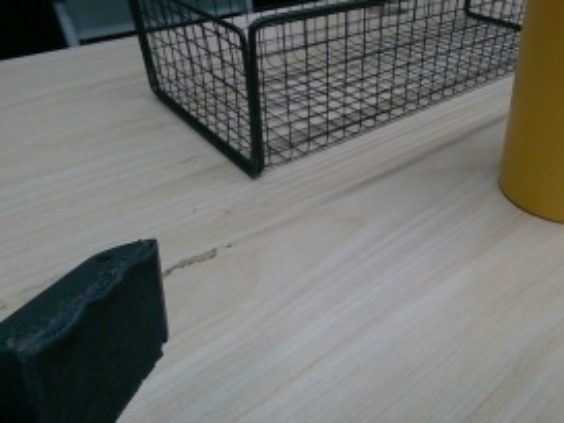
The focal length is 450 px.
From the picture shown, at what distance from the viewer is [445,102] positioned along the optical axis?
1.034 ft

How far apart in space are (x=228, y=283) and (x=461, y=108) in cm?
21.5

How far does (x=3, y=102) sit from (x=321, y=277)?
0.291 metres

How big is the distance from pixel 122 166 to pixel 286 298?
0.142 m

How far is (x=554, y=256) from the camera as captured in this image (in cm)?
18.5

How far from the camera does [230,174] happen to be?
257 mm

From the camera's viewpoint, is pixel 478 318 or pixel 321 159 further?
pixel 321 159

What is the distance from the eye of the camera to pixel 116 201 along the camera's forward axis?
24.4cm

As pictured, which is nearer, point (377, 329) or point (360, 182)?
point (377, 329)

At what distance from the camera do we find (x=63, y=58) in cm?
42.5

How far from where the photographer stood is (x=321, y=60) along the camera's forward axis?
0.388 m

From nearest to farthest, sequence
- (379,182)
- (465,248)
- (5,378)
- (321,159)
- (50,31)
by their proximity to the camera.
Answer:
(5,378), (465,248), (379,182), (321,159), (50,31)

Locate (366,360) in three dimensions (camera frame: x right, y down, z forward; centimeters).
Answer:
(3.0, 5.3, 15.5)

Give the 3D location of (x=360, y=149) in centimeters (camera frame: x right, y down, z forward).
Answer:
(4.8, -3.8, 27.0)

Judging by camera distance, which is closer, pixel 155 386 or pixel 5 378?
pixel 5 378

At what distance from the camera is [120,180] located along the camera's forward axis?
10.20 inches

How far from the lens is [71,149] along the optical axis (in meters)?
0.290

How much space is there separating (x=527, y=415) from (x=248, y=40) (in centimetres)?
18.6

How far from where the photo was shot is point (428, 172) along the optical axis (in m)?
0.245

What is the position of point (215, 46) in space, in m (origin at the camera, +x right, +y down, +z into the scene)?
(-0.060, -0.155, 0.436)

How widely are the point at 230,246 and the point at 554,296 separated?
0.461ft

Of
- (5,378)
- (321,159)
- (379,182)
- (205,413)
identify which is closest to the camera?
(5,378)

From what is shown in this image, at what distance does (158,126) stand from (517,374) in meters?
0.255
